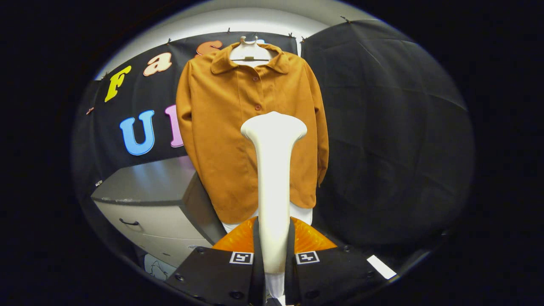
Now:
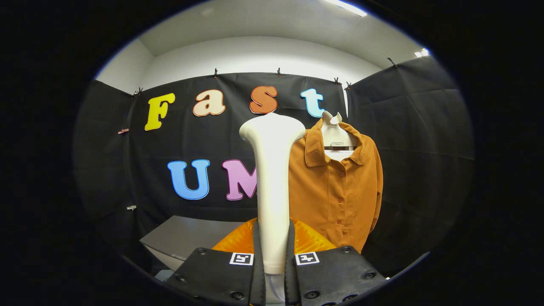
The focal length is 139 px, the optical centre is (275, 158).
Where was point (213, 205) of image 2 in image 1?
[159, 155]
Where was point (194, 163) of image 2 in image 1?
[140, 116]
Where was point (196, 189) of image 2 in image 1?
[144, 142]
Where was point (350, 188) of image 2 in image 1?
[270, 95]
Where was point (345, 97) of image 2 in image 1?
[298, 47]
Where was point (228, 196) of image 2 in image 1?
[172, 143]
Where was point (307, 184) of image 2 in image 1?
[213, 90]
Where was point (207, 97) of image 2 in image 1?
[157, 59]
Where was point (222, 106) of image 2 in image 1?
[168, 63]
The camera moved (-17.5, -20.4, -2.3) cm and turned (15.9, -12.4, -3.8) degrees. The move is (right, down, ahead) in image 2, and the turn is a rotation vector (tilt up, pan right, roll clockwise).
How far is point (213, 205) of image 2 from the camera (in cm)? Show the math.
Same point in image 1: (159, 155)
Lens distortion: too large to triangulate
Depth ~ 81.4 cm
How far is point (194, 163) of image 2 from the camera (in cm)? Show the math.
Same point in image 1: (140, 116)
Lens distortion: too large to triangulate
Depth ~ 77.9 cm
